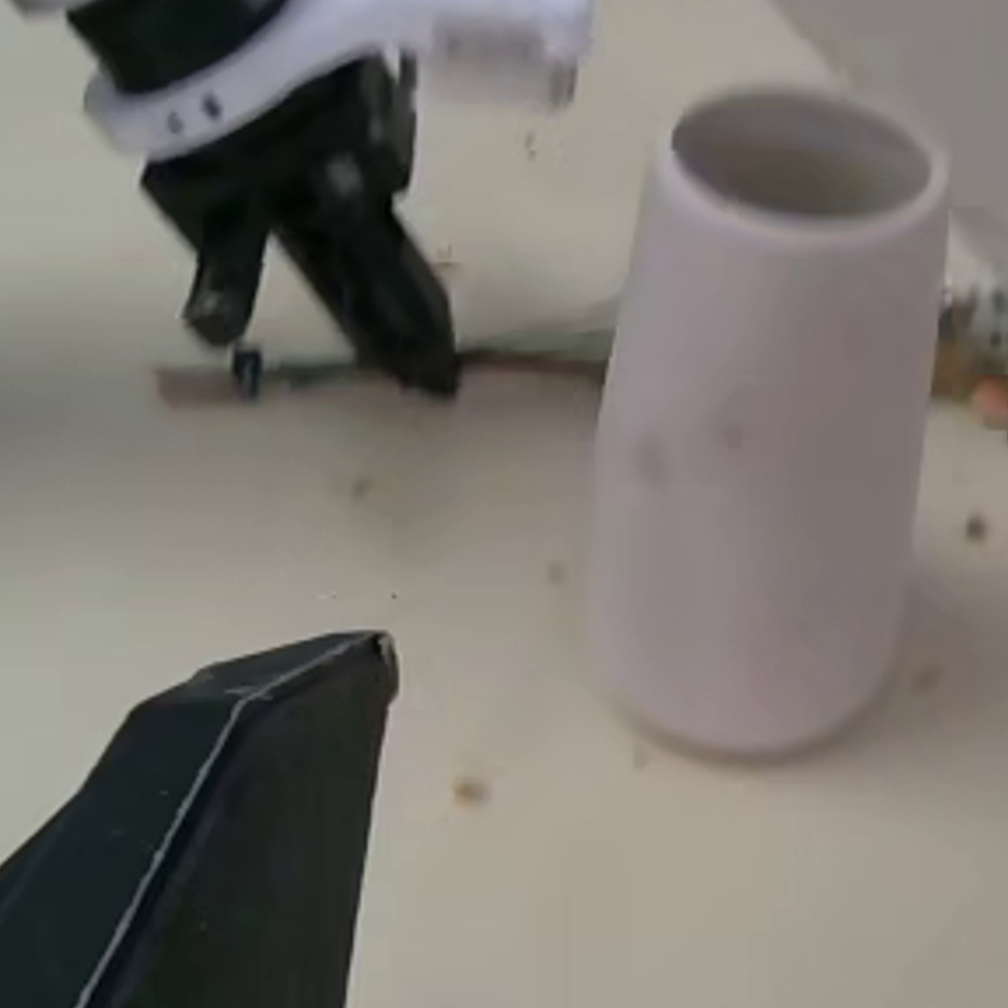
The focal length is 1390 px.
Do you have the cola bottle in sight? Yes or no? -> no
